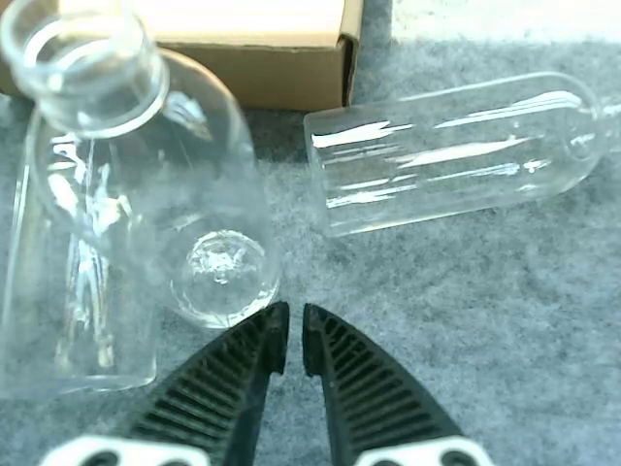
* **the point at column 151, row 406 or the box wall at pixel column 242, row 68 in front:** The point at column 151, row 406
* **the point at column 108, row 327 camera depth:** 15.7 cm
* **the point at column 132, row 301 z-depth:** 15.9 cm
* **the point at column 469, row 272 z distance from camera:** 15.6 cm
* **the point at column 551, row 166 depth estimate:** 16.7 cm
* **the point at column 325, row 69 z distance from camera:** 15.1 cm
